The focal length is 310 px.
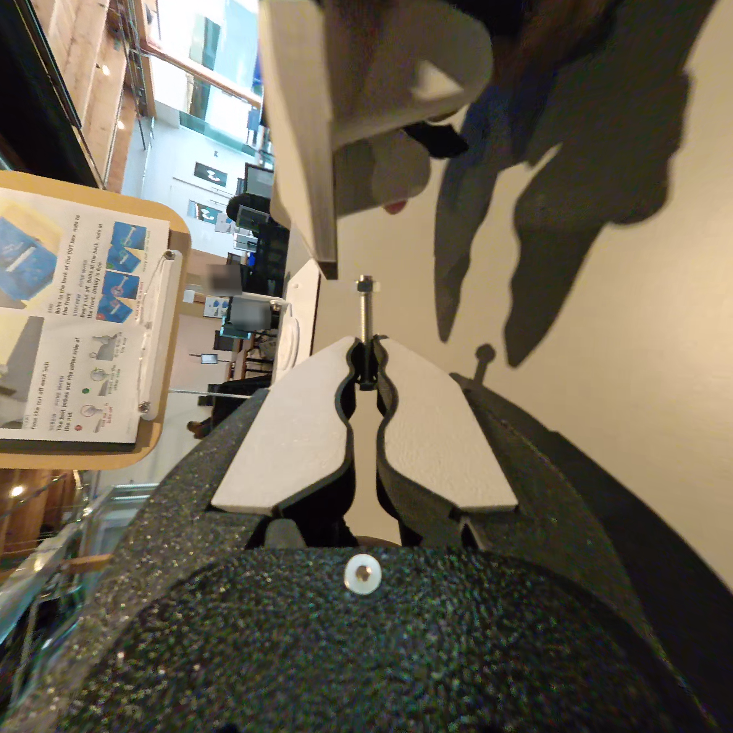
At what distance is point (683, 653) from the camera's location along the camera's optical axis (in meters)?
0.077

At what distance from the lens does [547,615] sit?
0.046 m

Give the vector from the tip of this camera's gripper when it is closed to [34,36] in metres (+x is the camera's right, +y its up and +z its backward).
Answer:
(-3.112, 3.084, -2.736)

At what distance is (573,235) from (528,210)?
2.6 centimetres

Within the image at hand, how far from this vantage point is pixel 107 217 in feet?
1.245

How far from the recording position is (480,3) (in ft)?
0.283

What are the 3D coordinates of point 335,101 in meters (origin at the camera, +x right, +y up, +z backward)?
(-0.008, 0.066, -0.076)

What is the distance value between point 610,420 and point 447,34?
4.66 inches

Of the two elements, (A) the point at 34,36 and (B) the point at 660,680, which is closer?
(B) the point at 660,680

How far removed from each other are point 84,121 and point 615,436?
7.036 m

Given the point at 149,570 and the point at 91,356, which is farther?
the point at 91,356

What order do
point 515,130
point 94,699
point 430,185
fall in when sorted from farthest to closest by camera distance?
1. point 430,185
2. point 515,130
3. point 94,699

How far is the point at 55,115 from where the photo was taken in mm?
2624

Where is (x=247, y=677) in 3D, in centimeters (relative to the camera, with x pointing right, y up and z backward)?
(-1.5, -4.0, -4.0)

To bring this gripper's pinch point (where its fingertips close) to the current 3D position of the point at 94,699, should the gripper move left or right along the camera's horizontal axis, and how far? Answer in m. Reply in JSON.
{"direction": "left", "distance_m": 0.033}

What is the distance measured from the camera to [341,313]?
29.7cm

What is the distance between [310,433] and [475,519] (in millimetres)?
43

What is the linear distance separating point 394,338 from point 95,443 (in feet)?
1.260

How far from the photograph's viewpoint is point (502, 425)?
8.5cm

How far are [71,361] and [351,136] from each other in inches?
17.28

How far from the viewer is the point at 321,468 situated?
72 mm

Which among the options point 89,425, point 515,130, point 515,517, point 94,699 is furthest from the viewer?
point 89,425

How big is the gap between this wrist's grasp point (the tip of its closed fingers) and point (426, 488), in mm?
86

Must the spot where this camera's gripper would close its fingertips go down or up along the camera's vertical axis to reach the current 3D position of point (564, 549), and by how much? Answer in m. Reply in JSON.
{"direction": "down", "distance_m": 0.044}

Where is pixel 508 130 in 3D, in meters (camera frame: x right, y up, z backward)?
(0.068, 0.113, -0.148)

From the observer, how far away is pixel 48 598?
4472mm

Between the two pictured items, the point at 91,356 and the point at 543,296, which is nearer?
the point at 543,296
